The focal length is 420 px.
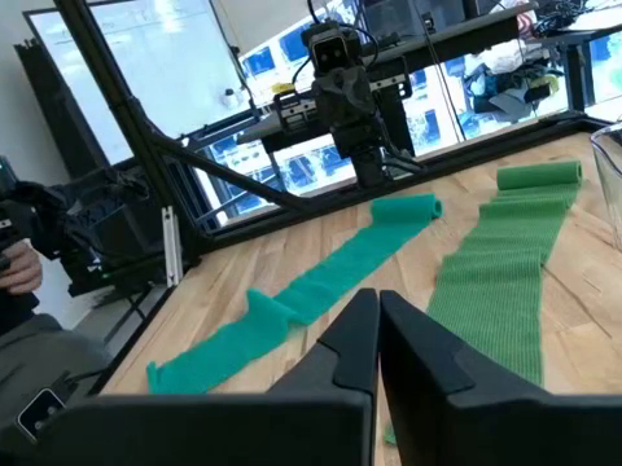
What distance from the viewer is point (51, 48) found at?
7.808ft

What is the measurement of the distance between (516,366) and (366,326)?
0.856 feet

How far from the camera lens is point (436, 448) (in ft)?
0.20

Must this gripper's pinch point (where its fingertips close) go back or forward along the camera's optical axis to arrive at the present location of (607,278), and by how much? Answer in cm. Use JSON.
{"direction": "forward", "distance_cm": 22.8}

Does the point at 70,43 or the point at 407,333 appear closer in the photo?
the point at 407,333

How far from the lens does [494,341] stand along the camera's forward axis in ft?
1.05

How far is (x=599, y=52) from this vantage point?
2.58m

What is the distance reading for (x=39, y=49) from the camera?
2526 mm

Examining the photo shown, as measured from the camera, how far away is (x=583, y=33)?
2031 mm

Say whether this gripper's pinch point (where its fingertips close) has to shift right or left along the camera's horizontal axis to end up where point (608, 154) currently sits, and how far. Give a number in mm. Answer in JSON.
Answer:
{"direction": "right", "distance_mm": 238}

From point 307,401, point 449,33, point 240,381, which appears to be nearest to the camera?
point 307,401

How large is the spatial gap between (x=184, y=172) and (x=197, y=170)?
0.086 feet

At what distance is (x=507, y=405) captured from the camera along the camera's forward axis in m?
0.04

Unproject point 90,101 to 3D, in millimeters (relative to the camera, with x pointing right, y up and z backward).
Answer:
(-1270, 759, -2499)

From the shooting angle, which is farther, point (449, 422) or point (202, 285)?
point (202, 285)

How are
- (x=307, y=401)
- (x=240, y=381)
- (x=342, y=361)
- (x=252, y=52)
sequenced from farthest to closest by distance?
(x=252, y=52) → (x=240, y=381) → (x=342, y=361) → (x=307, y=401)

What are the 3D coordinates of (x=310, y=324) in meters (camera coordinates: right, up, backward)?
(0.000, -0.097, -0.448)

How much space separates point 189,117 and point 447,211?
2.58 meters

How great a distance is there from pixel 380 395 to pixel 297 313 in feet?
0.55

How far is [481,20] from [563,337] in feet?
2.89

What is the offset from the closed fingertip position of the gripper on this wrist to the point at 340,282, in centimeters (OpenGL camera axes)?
(1.8, -4.1, -39.6)

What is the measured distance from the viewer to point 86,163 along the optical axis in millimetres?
2699

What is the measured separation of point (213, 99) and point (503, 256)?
2892 mm

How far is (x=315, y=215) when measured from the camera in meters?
0.77

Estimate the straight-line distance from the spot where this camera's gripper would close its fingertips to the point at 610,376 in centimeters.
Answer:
24.1

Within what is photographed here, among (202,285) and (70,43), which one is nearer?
(202,285)

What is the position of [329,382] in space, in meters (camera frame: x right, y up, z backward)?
(0.003, -0.022, -0.061)
